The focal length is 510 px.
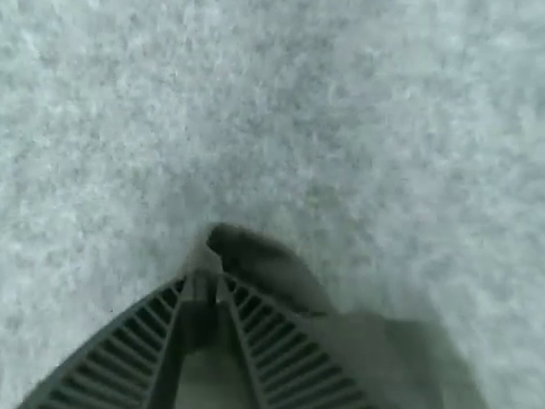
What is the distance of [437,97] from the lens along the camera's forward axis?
0.18 metres

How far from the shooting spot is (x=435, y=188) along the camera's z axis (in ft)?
0.58

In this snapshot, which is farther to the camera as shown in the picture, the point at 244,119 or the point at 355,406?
the point at 244,119

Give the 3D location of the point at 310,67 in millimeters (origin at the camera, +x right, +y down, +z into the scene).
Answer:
(13, -48, 178)

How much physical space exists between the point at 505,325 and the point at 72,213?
14.6cm

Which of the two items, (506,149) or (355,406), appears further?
(506,149)

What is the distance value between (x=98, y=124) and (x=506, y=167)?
139 millimetres

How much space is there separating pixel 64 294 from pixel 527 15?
188 millimetres

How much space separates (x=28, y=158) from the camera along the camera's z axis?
16.1 centimetres

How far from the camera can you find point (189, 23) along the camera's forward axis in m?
0.17

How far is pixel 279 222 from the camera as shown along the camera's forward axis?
0.17m

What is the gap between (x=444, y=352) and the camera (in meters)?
0.17

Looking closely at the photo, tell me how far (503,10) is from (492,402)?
0.447 ft

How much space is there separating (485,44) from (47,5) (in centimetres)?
15.4

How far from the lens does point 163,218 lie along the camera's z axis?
0.16 metres

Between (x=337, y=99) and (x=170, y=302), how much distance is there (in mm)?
96

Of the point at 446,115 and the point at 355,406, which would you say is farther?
the point at 446,115

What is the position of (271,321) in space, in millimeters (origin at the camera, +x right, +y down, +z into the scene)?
(0, 25, 110)

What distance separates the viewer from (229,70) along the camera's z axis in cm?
17.4

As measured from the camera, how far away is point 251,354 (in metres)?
0.10

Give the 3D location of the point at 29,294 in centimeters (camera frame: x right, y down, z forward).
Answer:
(-7.6, 2.8, 15.5)
